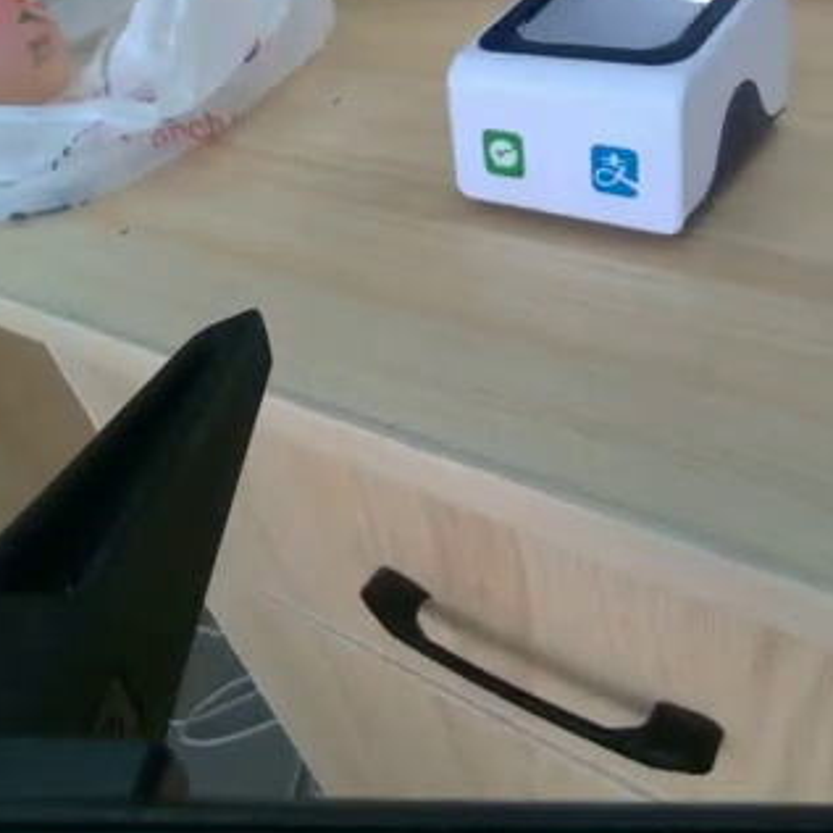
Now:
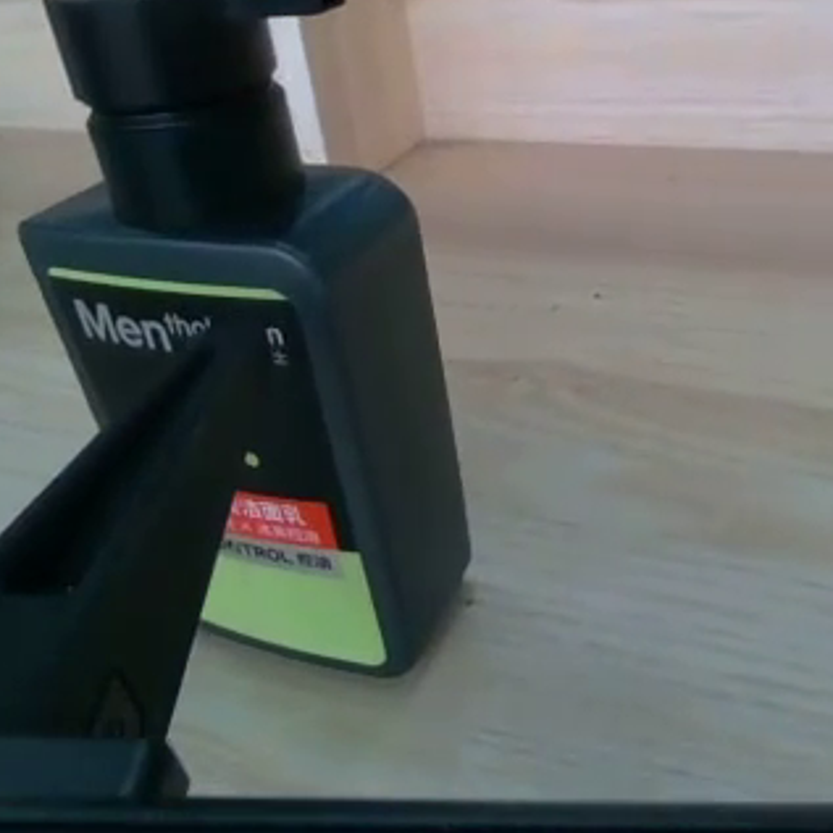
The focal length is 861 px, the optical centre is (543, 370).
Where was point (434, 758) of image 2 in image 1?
out of view
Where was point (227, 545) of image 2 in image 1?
out of view
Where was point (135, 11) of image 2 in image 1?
out of view
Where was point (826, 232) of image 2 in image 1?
out of view
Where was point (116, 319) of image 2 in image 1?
out of view
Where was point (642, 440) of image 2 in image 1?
out of view
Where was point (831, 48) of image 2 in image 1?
out of view
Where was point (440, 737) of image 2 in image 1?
out of view
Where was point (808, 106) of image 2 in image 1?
out of view
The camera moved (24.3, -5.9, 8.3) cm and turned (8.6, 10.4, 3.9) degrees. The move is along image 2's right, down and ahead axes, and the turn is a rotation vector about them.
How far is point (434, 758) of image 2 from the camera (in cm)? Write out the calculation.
Same point in image 1: out of view, so can't triangulate
Depth by eye ≈ 16.0 cm
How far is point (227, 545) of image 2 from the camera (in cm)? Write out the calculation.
Same point in image 1: out of view, so can't triangulate
Depth by eye ≈ 16.5 cm
